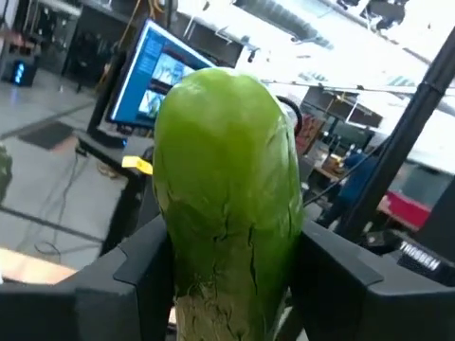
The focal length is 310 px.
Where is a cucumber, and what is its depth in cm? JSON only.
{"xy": [227, 184], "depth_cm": 7.1}
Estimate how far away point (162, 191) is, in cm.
7.9
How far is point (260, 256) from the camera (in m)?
0.078
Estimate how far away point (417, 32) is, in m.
3.537
